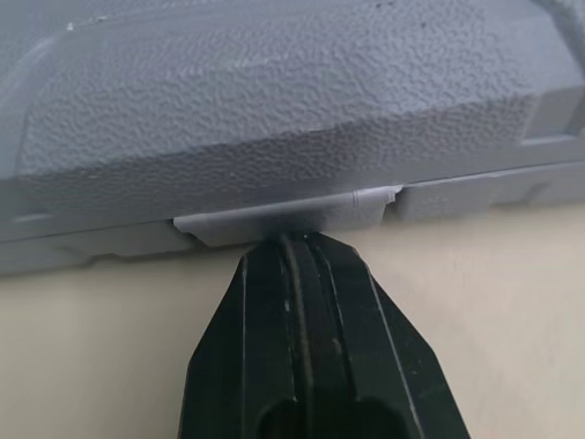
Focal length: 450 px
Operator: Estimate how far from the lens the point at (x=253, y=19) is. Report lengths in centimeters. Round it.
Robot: 7 cm
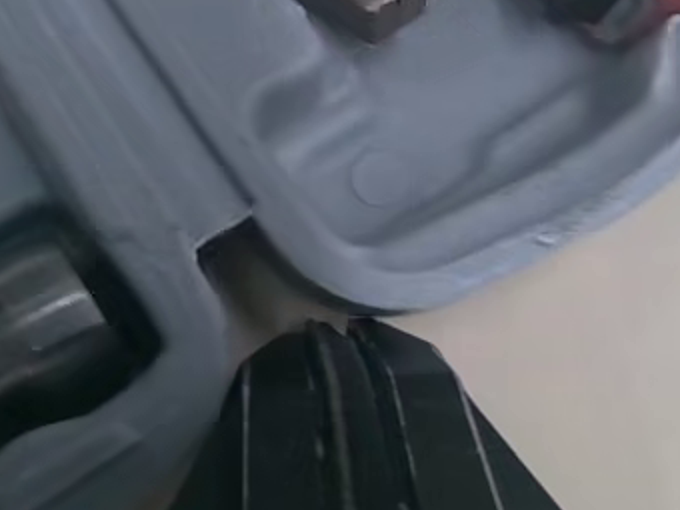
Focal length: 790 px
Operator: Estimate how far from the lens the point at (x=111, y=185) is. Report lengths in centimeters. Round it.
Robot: 9 cm
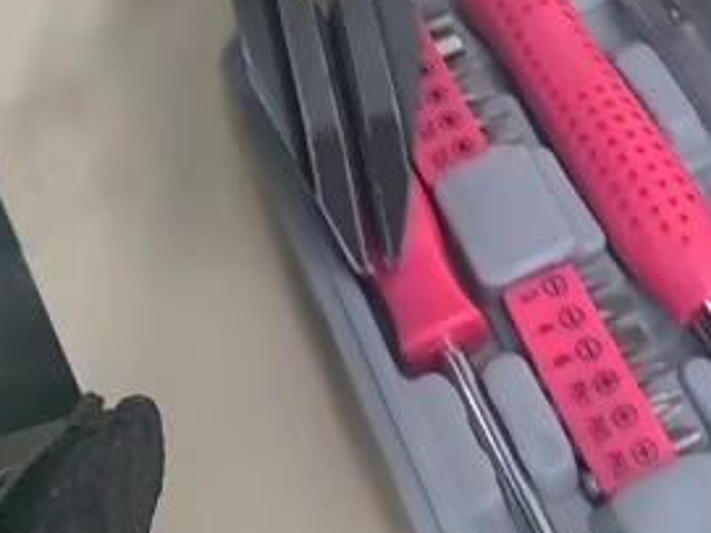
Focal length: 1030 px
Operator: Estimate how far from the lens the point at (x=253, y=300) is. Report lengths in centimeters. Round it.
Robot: 24 cm
